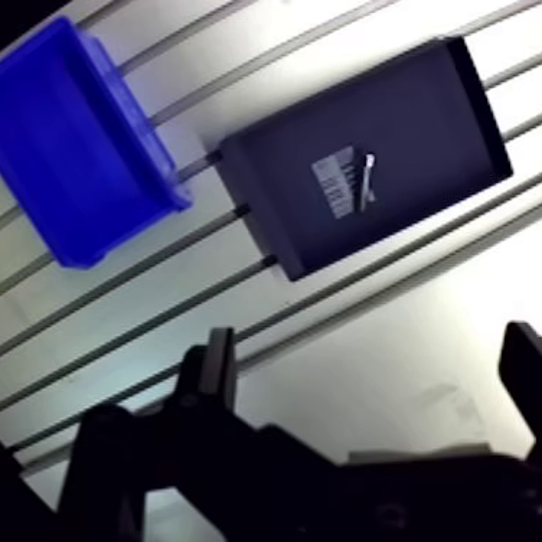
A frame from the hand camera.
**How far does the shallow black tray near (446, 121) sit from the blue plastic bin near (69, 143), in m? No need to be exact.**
0.31 meters

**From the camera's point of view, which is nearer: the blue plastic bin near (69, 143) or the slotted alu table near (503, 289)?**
The blue plastic bin

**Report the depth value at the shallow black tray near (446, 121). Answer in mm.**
430 millimeters

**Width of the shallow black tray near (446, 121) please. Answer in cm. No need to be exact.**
13 centimeters

